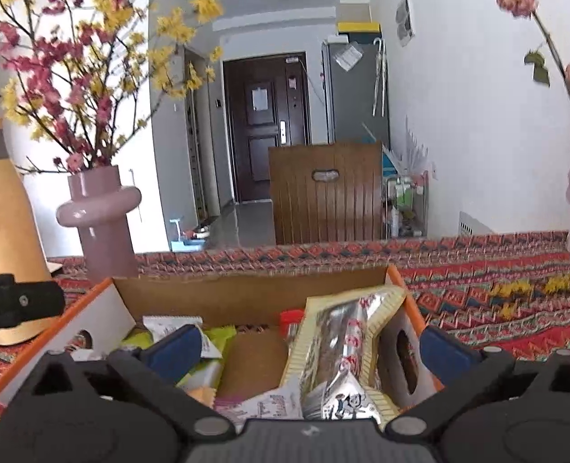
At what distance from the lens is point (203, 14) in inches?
12.16

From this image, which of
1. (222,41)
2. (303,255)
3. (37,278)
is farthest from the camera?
(222,41)

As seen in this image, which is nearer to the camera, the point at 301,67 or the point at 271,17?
the point at 271,17

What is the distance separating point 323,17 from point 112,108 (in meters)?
4.267

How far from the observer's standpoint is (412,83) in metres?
1.992

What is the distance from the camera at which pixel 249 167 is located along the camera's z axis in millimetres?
4808

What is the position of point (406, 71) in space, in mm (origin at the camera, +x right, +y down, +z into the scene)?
(841, -1157, 2089)

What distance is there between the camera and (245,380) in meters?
0.283

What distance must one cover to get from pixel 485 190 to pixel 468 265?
862 mm

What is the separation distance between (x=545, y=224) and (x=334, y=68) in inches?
98.37

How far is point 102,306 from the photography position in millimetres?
336

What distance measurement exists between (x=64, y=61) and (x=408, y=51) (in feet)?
7.177

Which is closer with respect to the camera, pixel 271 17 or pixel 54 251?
pixel 54 251

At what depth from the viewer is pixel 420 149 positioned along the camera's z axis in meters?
1.985

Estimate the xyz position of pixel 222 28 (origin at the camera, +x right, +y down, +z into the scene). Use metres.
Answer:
(-0.880, -2.738, 3.873)

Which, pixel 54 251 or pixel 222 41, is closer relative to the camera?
pixel 54 251

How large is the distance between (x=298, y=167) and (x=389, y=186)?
0.922 meters

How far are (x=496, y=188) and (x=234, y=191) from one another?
4.192 meters

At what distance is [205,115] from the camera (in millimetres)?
3740

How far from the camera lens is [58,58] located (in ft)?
1.050

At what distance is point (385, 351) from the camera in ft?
0.937

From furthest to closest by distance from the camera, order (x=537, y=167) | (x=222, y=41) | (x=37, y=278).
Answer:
(x=222, y=41), (x=537, y=167), (x=37, y=278)

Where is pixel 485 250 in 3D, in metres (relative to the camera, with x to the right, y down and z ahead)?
(0.353, 0.031, 0.518)
